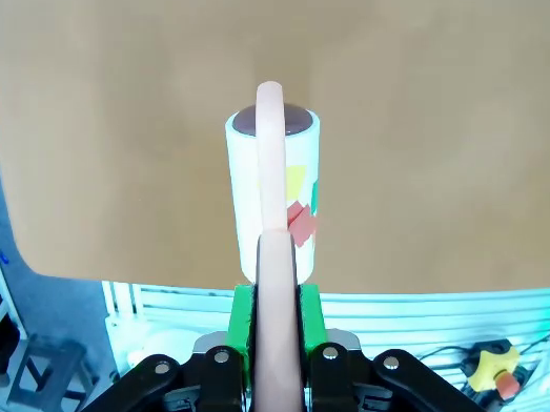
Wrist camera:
<question>What's the range from the camera to the table at (442, 106)? Answer in cm. Number only.</question>
<answer>33.0</answer>
<question>What's the range from the camera to the spot at (490, 115)? Answer in cm. Number only.</question>
<answer>33.2</answer>
<question>What's the range from the camera to the mug at (248, 190)? Answer in cm. Number only.</question>
<answer>19.2</answer>
<question>What's the range from the camera to the spot at (296, 23)? Answer in cm. Number only.</question>
<answer>30.0</answer>
<question>What's the range from the camera to the spot at (206, 199)? Answer in cm. Number only.</question>
<answer>36.4</answer>
<question>What's the range from the camera to the spot at (330, 29)? Answer in cm. Number only.</question>
<answer>30.2</answer>
<question>Could you tell me how far apart the spot at (117, 82) and the table at (442, 106) really are? Answer in cm. Number only.</question>
<answer>30.3</answer>
<question>Is the spot at (340, 153) nearer the camera than the spot at (27, 295) is? Return a boolean.</question>
<answer>true</answer>
